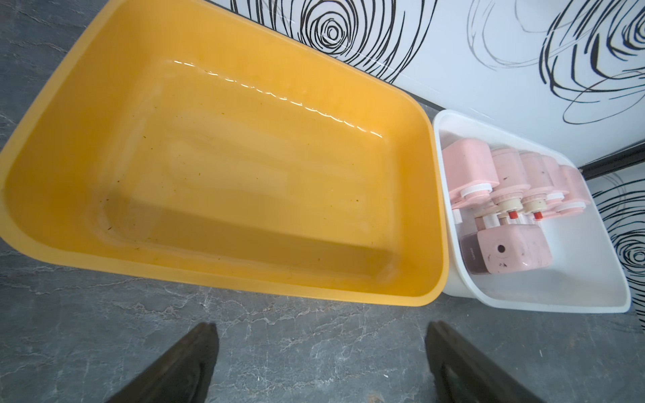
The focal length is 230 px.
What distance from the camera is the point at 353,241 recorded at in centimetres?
27.8

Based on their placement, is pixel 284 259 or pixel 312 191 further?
pixel 312 191

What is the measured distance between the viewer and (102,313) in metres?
0.182

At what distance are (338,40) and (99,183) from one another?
390 millimetres

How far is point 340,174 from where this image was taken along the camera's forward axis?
303 mm

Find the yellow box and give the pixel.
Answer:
(104, 258)

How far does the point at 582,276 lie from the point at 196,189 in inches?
23.97

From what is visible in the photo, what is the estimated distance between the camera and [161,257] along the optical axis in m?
0.203

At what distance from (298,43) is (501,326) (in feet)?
1.471

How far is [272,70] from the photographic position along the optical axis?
275 mm

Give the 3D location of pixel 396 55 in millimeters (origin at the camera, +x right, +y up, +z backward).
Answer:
(138, 251, -408)

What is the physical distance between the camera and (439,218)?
24.9 cm

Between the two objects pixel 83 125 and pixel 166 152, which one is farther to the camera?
pixel 166 152

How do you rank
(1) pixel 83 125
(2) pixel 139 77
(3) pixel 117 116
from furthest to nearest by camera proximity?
(2) pixel 139 77
(3) pixel 117 116
(1) pixel 83 125

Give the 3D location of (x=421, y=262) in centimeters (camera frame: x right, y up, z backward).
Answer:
(11.4, -6.3, -25.4)

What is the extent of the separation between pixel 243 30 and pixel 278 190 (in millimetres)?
165

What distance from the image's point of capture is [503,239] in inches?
11.13

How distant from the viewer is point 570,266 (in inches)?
15.67
